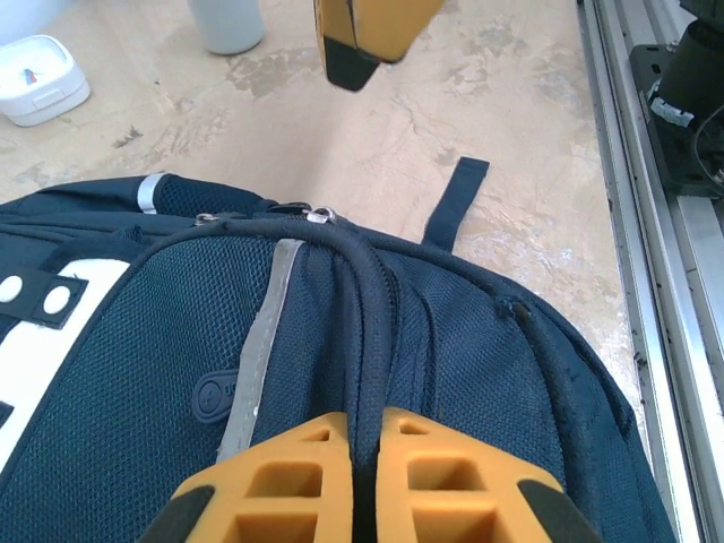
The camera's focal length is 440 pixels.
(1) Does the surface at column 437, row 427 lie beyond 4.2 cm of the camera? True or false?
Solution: True
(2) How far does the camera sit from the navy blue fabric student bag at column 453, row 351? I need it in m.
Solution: Approximately 0.112 m
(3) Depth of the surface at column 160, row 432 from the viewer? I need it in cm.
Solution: Approximately 12.8 cm
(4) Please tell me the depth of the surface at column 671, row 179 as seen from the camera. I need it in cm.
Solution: Approximately 31.9 cm
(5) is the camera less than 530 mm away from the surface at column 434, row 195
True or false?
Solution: True
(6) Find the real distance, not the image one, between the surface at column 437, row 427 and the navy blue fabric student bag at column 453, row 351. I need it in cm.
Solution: Approximately 3.4 cm
